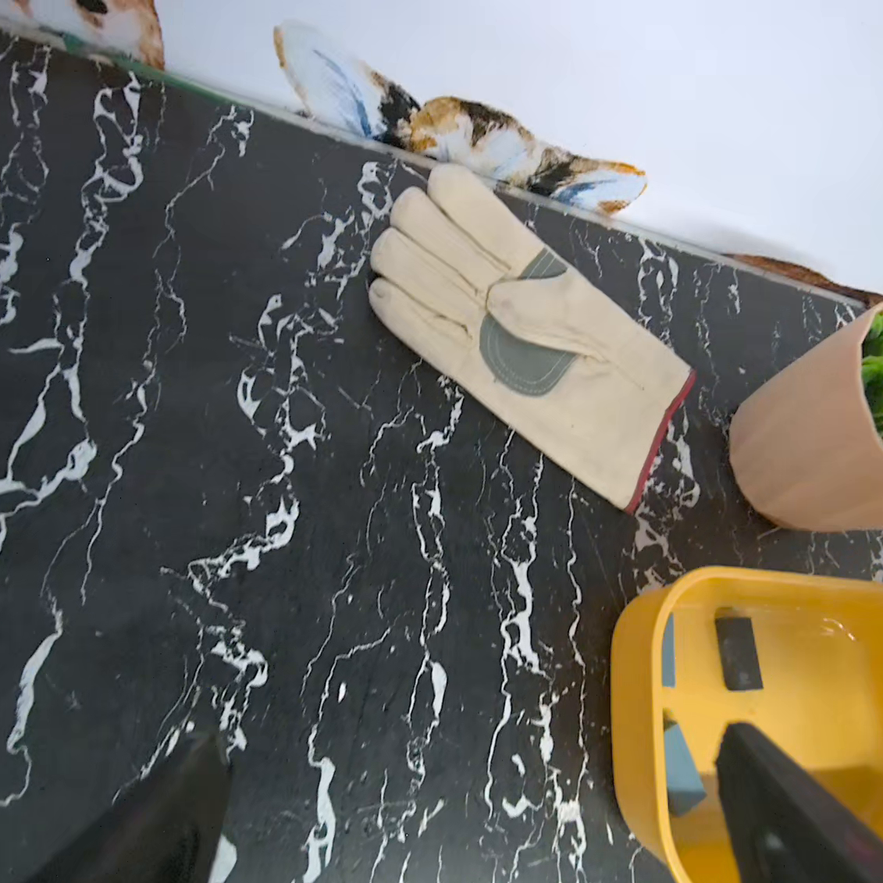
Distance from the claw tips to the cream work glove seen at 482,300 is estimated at 12 in.
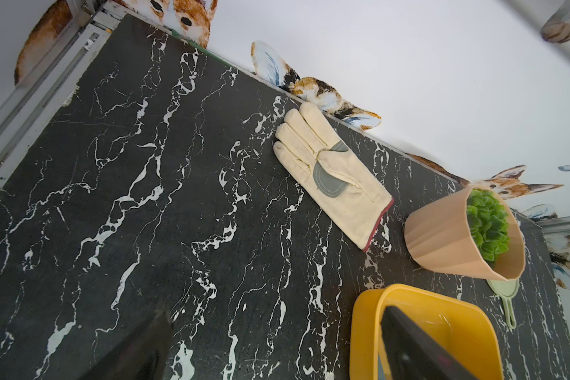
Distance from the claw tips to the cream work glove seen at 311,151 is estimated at 13 in.
